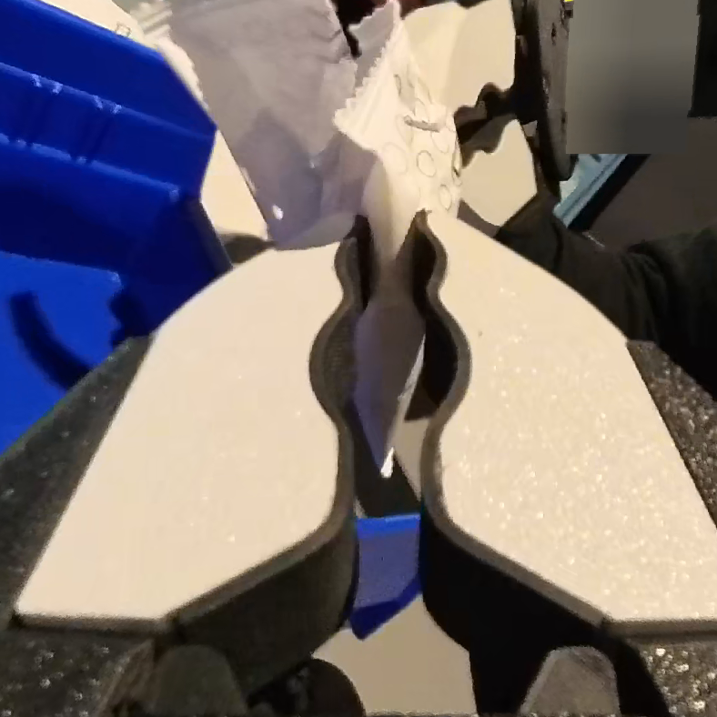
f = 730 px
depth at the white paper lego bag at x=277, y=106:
125 millimeters
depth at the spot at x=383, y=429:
147 millimeters
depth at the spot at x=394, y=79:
124 millimeters
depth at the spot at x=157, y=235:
328 millimeters
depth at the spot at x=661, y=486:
75 millimeters
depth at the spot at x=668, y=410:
84 millimeters
